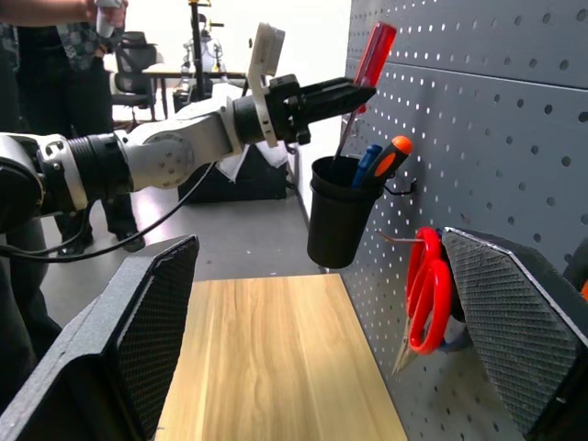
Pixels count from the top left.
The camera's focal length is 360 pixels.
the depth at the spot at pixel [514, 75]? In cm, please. approximately 24.2 cm
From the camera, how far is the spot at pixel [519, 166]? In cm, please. approximately 24.5 cm
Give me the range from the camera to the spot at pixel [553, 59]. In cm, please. approximately 21.2 cm
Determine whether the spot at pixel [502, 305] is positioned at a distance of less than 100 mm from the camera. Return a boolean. true
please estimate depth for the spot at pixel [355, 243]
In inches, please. approximately 16.7 in
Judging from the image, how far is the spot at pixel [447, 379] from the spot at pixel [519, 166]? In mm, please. approximately 197 mm
